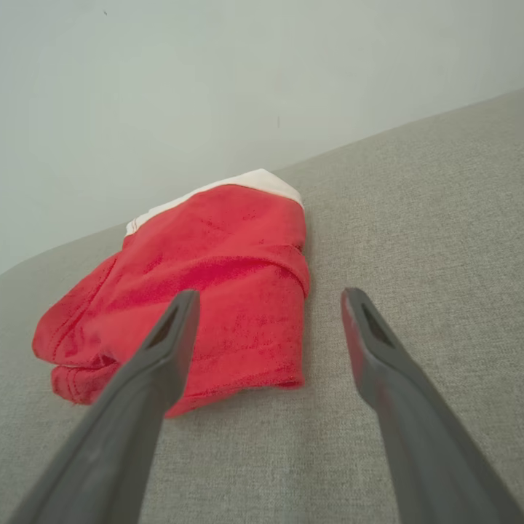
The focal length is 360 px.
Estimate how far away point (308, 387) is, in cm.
16.8
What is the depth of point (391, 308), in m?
0.18
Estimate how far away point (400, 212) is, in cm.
22.9
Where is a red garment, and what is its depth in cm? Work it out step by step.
Pixel: (215, 246)
Edges: (33, 338), (308, 274)
Size in pixels = √((308 − 33)² + (338 − 274)²) = 282 px
Physical size ≈ 16.3 cm
Distance = focal length × physical size / size in pixels = 360 × 16.3 / 282 = 20.8 cm
